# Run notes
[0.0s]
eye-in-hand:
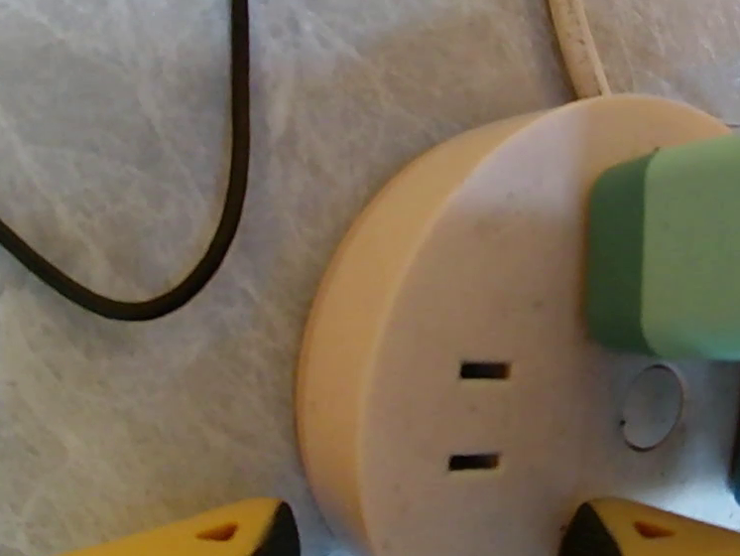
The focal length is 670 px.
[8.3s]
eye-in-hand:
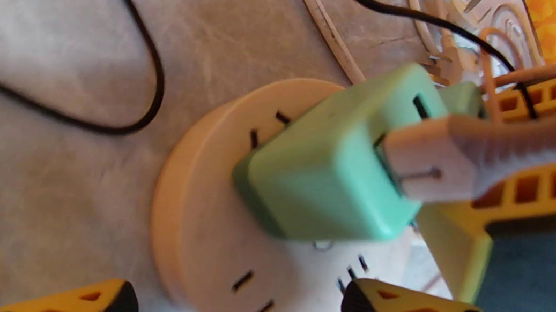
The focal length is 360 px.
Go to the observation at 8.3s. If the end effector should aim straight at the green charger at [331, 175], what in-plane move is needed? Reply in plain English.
Adjust 0.022 metres to the right and 0.045 metres up.

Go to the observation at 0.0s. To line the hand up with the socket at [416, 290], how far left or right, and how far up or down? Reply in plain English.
0.005 metres to the right and 0.035 metres up to line up with the socket at [416, 290].

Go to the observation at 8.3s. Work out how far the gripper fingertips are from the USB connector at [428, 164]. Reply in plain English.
0.066 metres in a straight line.

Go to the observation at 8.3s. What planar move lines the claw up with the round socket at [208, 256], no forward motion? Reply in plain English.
Jog 0.001 metres to the left and 0.007 metres up.

